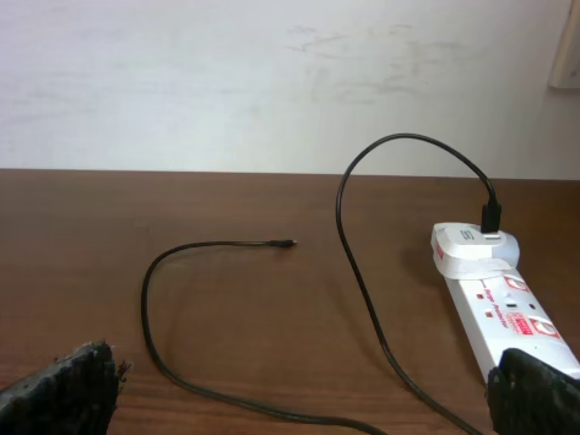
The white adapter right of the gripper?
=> yes
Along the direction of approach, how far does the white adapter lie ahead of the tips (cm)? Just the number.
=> 18.2
